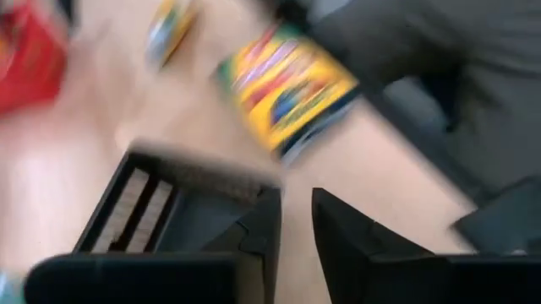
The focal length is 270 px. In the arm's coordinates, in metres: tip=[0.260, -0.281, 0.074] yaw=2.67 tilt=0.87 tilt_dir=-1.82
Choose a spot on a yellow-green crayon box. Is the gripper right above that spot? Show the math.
Yellow-green crayon box: at (290, 87)
Spot straight below the gripper: (321, 241)
Error right in the image ≈ -0.011 m
Error up in the image ≈ 0.107 m
Image right, in the arm's axes = (cos(yaw), sin(yaw)) = (cos(2.67), sin(2.67)) = (-0.891, 0.454)
Image up, in the arm's axes = (-sin(yaw), cos(yaw)) = (-0.454, -0.891)
Move = error right × image right + error up × image up = -0.011 × (-0.891, 0.454) + 0.107 × (-0.454, -0.891) = (-0.039, -0.100) m
Target = tip + move = (0.260, -0.281) + (-0.039, -0.100) = (0.221, -0.381) m
Distance to move = √((-0.039)² + (-0.100)²) = 0.107 m
Lined up (within 0.02 m)? 0.107 ≥ 0.02, so no
